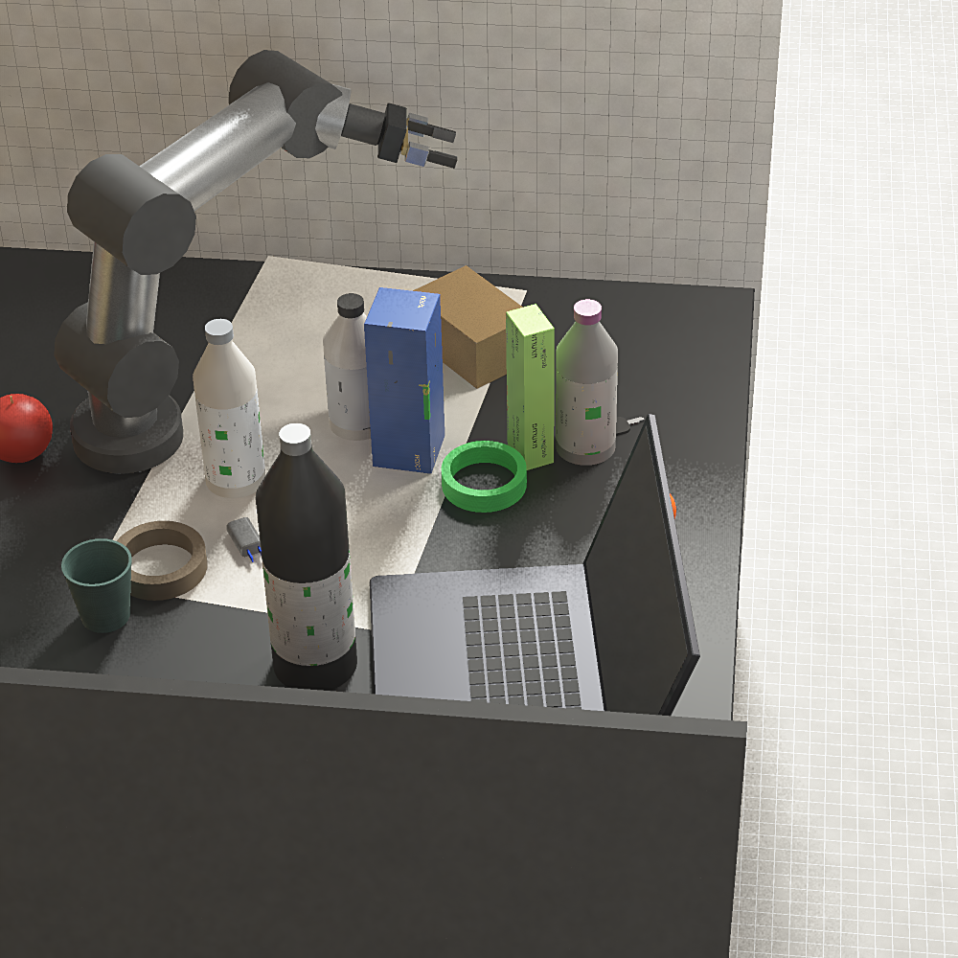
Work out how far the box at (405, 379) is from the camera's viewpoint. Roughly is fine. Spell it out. two hundred sixty-one centimetres
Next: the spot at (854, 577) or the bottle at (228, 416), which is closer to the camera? the bottle at (228, 416)
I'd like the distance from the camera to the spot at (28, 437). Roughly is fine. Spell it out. two hundred sixty-seven centimetres
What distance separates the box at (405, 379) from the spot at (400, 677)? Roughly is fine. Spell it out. thirty-six centimetres
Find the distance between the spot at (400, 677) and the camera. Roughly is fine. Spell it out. two hundred forty-three centimetres
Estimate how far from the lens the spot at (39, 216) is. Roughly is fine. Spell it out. three hundred fifteen centimetres
